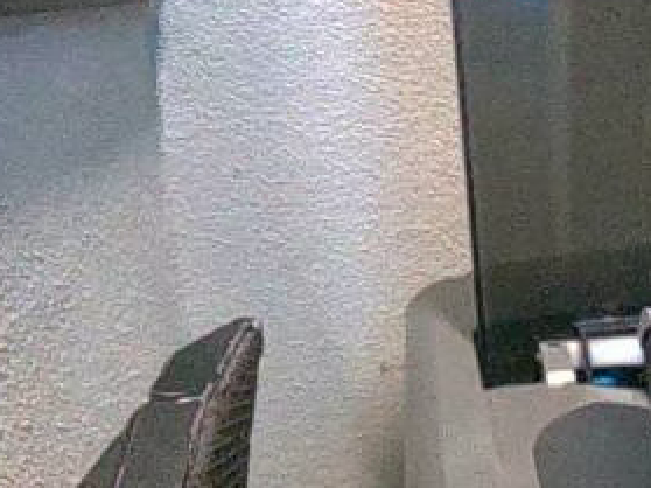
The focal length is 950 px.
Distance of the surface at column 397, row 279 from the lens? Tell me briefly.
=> About 576 millimetres.
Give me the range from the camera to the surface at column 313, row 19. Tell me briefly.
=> 534 millimetres.
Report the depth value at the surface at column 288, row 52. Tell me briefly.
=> 540 millimetres or so.
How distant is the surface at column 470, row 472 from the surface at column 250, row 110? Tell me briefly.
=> Approximately 301 millimetres.
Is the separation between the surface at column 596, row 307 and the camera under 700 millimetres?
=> Yes
